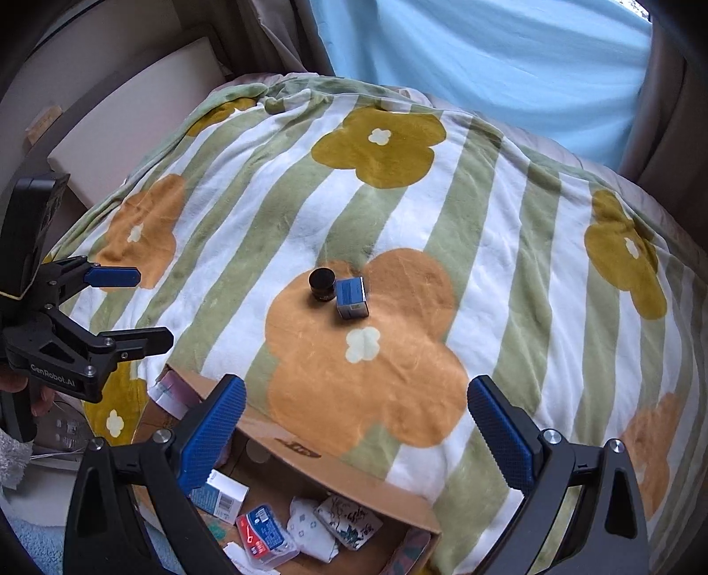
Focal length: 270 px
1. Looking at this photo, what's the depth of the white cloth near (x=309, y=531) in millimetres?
197 millimeters
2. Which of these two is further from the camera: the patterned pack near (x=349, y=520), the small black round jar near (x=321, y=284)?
the small black round jar
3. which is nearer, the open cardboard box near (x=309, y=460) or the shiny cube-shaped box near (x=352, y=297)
the open cardboard box
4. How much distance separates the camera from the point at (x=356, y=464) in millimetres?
248 millimeters
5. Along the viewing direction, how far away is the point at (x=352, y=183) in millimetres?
409 millimeters
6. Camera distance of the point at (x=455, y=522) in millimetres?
193 millimeters
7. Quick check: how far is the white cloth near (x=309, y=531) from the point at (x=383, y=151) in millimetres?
564 millimeters
